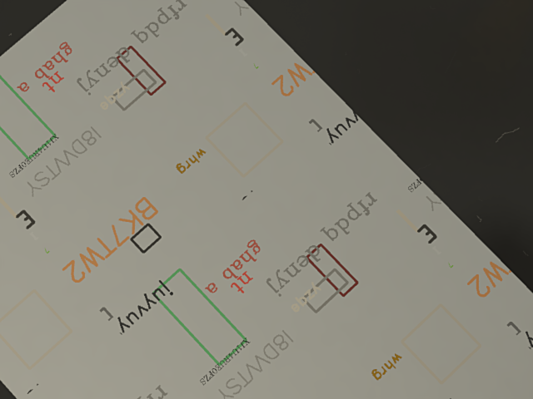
Q: How much distance separates the camera from the surface at (200, 344)?
A: From where the picture was taken, the surface at (200, 344) is about 62.8 centimetres away.
Q: Report the depth value at the surface at (361, 203).
A: In this image, the depth of the surface at (361, 203) is roughly 64.5 centimetres.
Q: How far off is the surface at (78, 341) from whoever took this picture?
A: The surface at (78, 341) has a depth from the camera of 62.8 centimetres.
Q: What is the depth value of the surface at (136, 100)?
A: The camera sees the surface at (136, 100) at a depth of 65.5 centimetres.
Q: How much distance lies between the surface at (36, 329) and the surface at (361, 203), point to point?
A: The surface at (36, 329) and the surface at (361, 203) sit about 16.5 centimetres from each other.
Q: Let me check the distance from the surface at (285, 184) to the surface at (136, 100).
A: Straight-line distance, the surface at (285, 184) to the surface at (136, 100): 8.3 centimetres.
Q: Looking at this photo, what's the depth of the surface at (36, 329)?
A: From the lens, the surface at (36, 329) is about 62.9 centimetres away.
